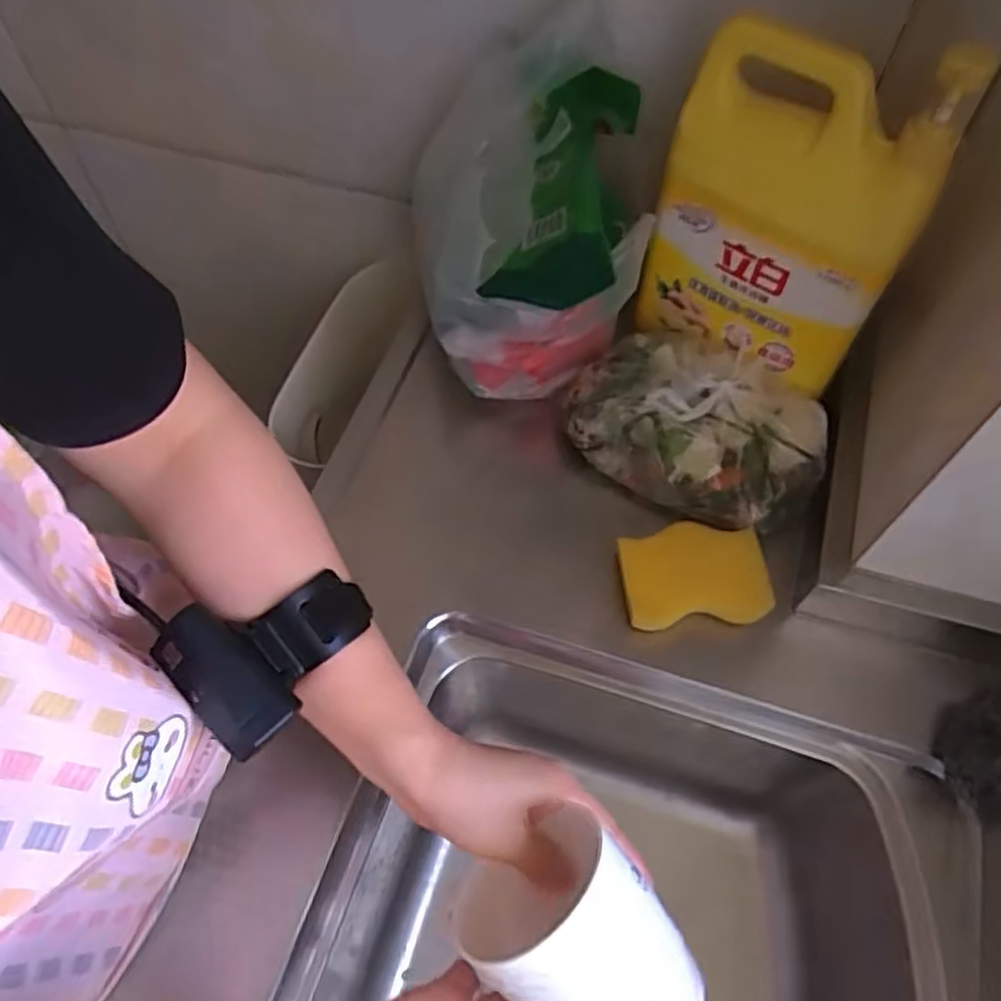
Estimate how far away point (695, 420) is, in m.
0.533
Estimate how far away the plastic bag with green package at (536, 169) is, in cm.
58.1
